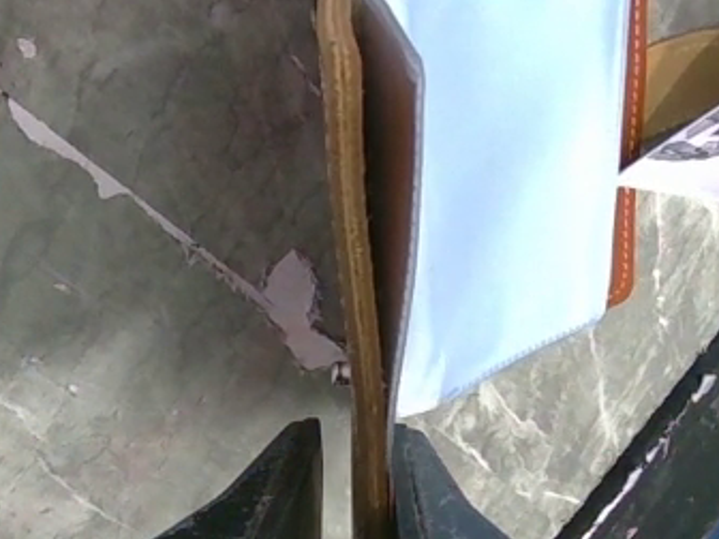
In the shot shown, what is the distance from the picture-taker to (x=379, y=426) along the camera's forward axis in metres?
0.128

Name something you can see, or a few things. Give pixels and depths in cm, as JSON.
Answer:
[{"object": "card holder", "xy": [516, 137], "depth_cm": 18.6}]

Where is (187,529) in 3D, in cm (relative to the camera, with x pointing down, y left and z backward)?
(2.7, 1.8, -9.6)

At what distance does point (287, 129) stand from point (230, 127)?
0.011m

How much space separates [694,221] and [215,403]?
0.137 metres

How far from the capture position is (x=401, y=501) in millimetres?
110

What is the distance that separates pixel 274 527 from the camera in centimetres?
9.7

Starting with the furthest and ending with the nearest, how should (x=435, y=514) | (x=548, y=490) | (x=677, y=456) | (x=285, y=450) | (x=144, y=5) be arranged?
(x=677, y=456) > (x=548, y=490) > (x=144, y=5) > (x=285, y=450) > (x=435, y=514)

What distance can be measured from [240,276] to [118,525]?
55 mm

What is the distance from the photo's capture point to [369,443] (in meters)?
0.128

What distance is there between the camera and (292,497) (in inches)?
4.32

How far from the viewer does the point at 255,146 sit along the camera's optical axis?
0.553 feet

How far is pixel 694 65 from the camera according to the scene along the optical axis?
21.7 centimetres

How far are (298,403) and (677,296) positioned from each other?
117mm

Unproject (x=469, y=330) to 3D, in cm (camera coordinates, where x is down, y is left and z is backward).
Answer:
(1.3, -2.4, -19.9)

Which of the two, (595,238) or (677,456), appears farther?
(677,456)

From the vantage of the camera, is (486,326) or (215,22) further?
(486,326)

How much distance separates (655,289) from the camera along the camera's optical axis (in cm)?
24.5
